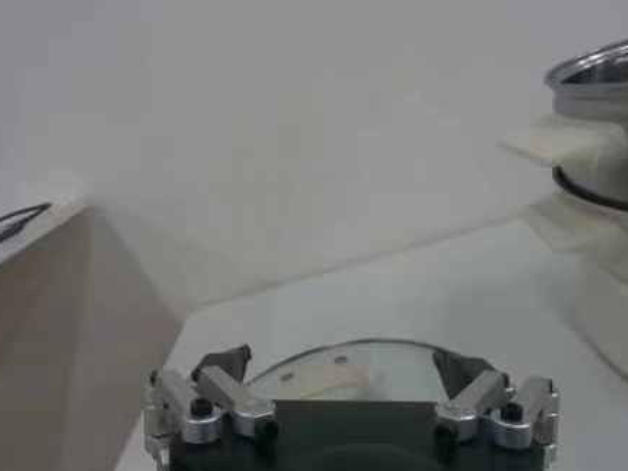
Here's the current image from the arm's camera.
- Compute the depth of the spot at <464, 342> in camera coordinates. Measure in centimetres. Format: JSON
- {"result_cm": 44.2}
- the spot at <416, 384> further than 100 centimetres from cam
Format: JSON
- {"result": false}
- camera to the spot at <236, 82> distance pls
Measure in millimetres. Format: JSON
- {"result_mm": 598}
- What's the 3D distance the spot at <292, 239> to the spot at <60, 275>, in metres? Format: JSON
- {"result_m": 0.342}
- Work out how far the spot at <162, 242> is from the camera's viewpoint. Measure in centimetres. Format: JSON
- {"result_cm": 67.1}
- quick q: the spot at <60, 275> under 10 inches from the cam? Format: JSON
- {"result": false}
